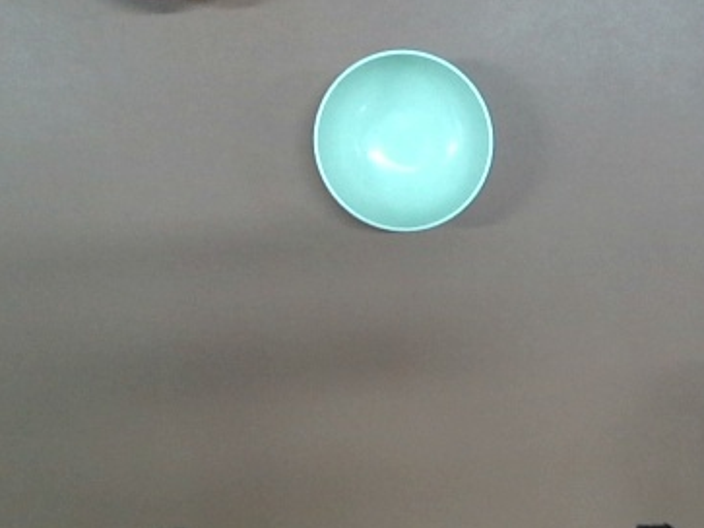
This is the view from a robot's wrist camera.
Input: How broad is the mint-green bowl at x=404, y=123 (mm)?
Output: approximately 137 mm
Input: Depth of the mint-green bowl at x=404, y=123 from the viewer (mm)?
Output: approximately 600 mm
